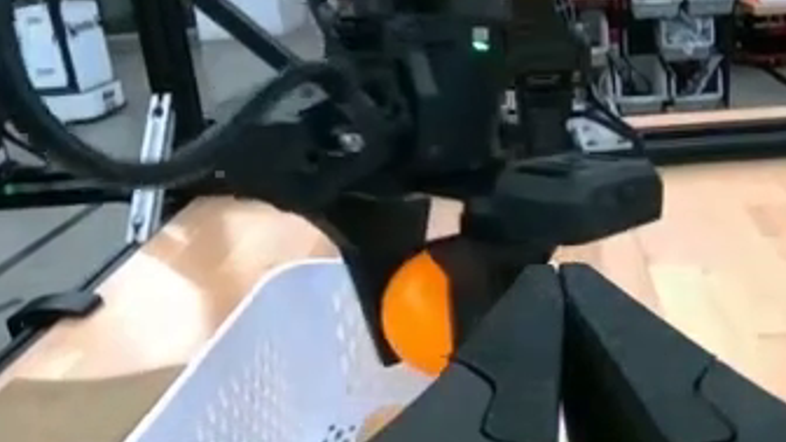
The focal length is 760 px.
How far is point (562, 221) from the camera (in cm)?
22.5
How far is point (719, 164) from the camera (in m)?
0.72
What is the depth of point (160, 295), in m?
0.53
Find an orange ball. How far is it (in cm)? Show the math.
Position in the image: (417, 293)
Opposite edges: (417, 256), (417, 368)
Size in the image = 368 - 256 = 112 px
Actual size ≈ 4.3 cm
Depth = focal length × actual size / size in the image = 760 × 4.3 / 112 = 29.2 cm
